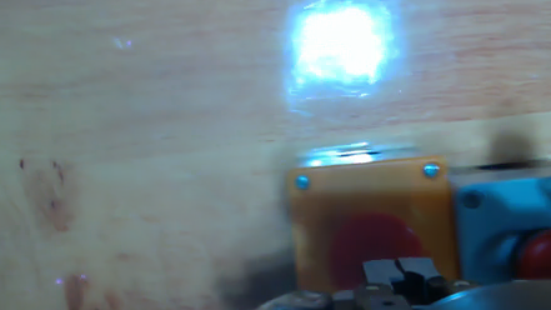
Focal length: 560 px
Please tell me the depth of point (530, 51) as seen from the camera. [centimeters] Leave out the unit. 30.6
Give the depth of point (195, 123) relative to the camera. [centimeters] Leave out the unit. 32.5
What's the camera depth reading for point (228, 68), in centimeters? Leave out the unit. 32.1
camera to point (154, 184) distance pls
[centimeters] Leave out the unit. 32.9
